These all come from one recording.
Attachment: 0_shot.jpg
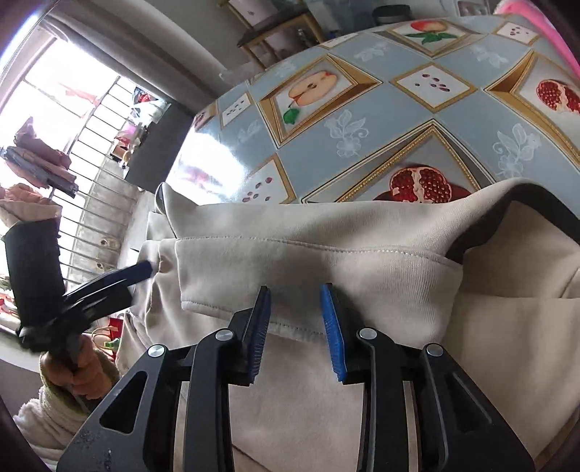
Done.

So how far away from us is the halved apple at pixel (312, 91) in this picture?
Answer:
about 0.222 m
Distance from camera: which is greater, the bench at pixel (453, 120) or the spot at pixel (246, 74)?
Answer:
the spot at pixel (246, 74)
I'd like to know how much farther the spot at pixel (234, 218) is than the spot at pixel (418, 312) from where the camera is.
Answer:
about 0.062 m
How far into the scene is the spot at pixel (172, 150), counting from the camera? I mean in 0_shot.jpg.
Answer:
about 1.184 m
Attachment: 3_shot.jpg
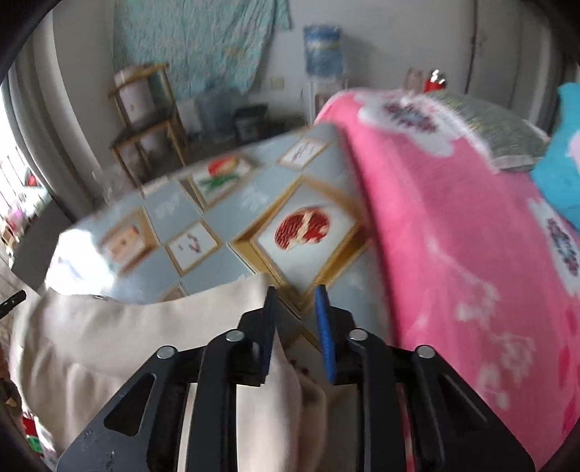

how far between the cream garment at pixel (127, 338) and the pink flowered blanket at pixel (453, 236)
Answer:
about 0.348 m
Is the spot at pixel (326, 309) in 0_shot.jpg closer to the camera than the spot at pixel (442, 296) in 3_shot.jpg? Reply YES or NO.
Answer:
YES
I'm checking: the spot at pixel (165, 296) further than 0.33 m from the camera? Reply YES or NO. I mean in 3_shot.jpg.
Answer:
NO
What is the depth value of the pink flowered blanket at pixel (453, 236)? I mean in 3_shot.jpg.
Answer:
about 0.195 m
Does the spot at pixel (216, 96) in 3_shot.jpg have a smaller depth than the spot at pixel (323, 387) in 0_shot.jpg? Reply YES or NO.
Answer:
NO
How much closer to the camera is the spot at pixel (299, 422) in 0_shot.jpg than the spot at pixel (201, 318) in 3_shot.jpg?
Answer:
0.057 m
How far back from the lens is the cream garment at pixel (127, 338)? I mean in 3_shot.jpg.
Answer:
about 0.151 m
